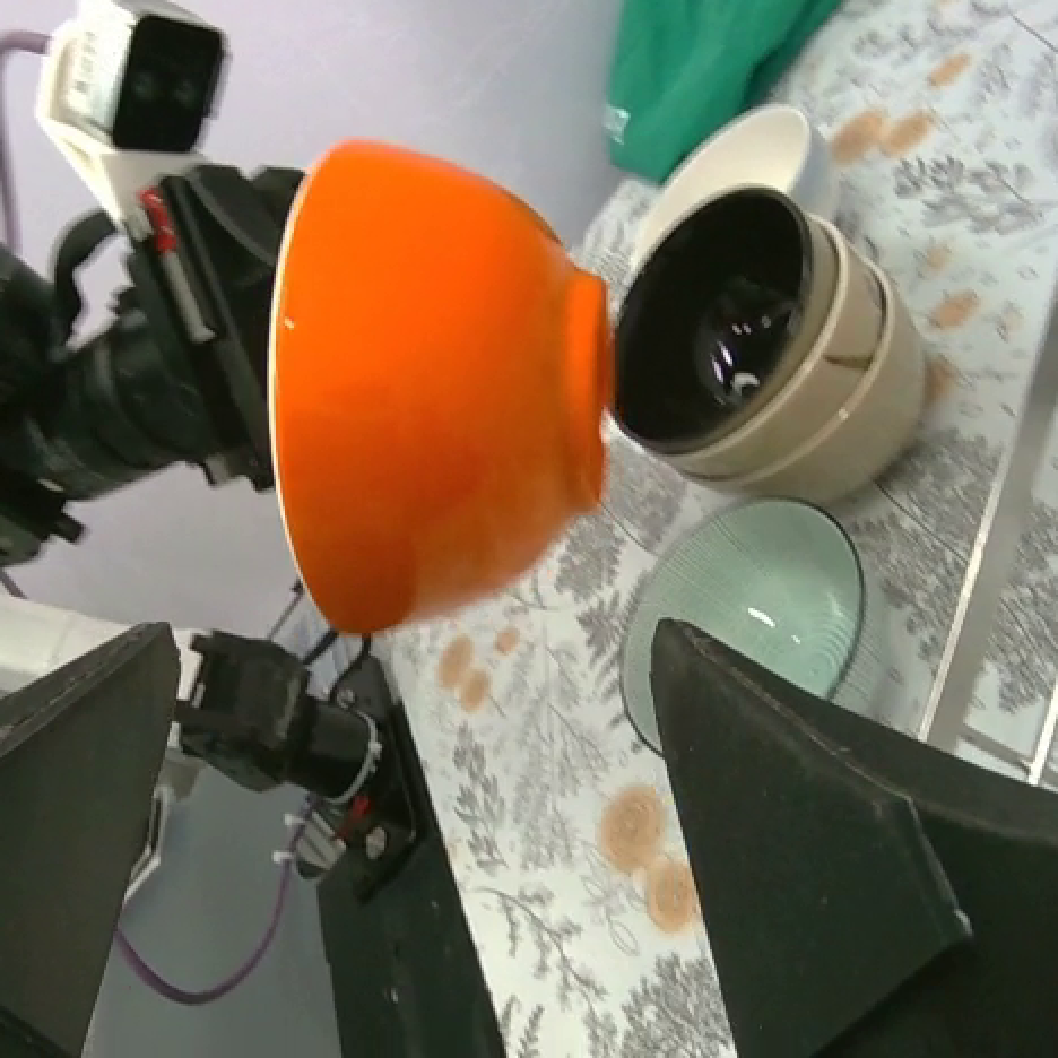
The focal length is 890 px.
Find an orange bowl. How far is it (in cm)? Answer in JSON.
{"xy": [444, 367], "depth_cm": 16.6}
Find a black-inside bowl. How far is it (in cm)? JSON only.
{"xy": [708, 324], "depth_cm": 40.7}
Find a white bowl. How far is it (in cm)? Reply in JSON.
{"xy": [769, 148], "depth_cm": 48.9}
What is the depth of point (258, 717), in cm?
55.7
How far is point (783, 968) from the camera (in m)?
0.10
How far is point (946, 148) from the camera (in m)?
0.45
